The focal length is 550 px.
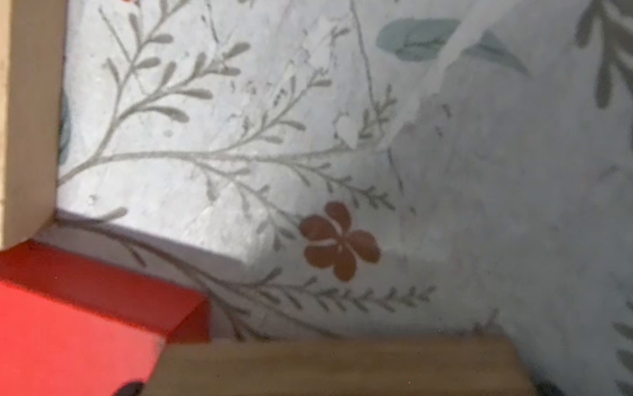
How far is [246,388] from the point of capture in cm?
8.8

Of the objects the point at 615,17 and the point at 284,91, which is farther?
the point at 284,91

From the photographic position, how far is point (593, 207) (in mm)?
88

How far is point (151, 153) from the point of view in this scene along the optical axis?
11.3 cm

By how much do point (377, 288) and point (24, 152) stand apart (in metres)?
0.072

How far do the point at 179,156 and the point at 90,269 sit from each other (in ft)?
0.100

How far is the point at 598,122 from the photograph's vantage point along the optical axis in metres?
0.084

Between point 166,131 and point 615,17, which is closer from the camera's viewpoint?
point 615,17

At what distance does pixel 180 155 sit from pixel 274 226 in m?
0.023

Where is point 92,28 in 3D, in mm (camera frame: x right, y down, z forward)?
(-44, -32, 109)

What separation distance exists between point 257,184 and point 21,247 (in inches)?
2.21

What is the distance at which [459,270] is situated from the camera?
0.325 ft

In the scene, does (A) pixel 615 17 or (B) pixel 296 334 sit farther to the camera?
(B) pixel 296 334

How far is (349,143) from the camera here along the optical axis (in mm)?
99

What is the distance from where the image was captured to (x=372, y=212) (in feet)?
0.332

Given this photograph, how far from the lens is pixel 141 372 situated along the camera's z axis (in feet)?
0.357

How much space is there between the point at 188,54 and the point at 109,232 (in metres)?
0.041

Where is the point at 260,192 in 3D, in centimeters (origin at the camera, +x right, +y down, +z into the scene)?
(-1.0, -0.2, 10.7)

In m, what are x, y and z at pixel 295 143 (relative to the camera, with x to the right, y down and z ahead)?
(-0.004, -0.010, 0.102)

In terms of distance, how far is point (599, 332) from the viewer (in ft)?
0.309
